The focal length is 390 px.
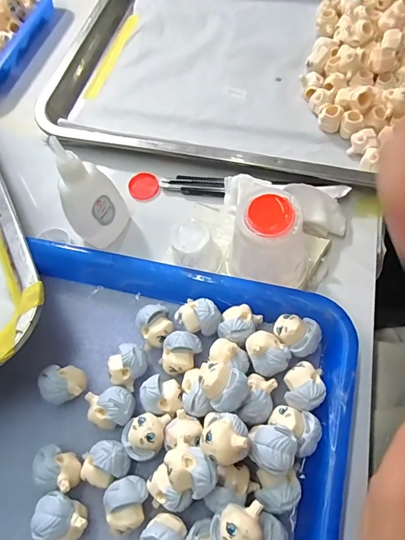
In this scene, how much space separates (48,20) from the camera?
448 mm

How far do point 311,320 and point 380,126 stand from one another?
18.3 cm

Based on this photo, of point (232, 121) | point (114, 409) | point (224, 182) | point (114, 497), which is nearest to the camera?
point (114, 497)

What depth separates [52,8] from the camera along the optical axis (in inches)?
17.72

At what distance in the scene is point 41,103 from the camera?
37.0 centimetres

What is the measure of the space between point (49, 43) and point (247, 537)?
0.496 meters

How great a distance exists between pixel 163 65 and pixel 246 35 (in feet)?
0.303

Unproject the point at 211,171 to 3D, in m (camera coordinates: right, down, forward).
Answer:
(0.007, -0.085, 0.336)

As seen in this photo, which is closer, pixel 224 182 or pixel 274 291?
pixel 274 291

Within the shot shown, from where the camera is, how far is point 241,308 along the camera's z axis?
252 mm

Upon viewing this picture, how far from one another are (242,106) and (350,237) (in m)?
0.161

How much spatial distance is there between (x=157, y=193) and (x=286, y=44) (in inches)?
8.39

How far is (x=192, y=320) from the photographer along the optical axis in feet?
0.827

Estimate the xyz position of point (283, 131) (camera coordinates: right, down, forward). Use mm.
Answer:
(72, -124, 349)

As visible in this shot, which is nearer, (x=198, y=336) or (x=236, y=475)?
(x=236, y=475)

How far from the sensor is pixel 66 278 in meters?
0.294

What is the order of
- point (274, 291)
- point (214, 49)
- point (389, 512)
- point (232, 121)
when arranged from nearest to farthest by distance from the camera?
point (389, 512), point (274, 291), point (232, 121), point (214, 49)

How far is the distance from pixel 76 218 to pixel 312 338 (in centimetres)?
18.2

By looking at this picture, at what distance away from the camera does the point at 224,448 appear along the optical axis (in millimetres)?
185

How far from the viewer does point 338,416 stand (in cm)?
21.5

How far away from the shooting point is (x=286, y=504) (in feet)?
0.649

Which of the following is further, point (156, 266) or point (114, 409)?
point (156, 266)

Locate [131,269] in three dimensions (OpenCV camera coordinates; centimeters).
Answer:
(-5.0, 0.0, 27.3)
